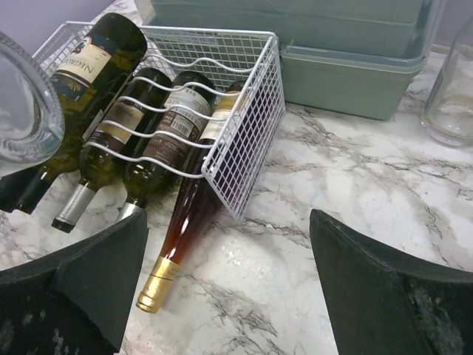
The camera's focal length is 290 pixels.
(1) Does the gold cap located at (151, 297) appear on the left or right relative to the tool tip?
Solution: left
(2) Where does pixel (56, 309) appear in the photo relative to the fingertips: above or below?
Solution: below
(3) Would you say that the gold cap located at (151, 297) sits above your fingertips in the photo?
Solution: no
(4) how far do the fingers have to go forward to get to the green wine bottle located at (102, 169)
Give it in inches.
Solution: 8.1 in
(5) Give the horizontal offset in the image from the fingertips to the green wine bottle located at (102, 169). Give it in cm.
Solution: left by 19.4 cm
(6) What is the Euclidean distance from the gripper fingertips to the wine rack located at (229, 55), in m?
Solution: 0.315 m
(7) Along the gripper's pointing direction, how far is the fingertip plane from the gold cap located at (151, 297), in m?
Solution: 0.031 m
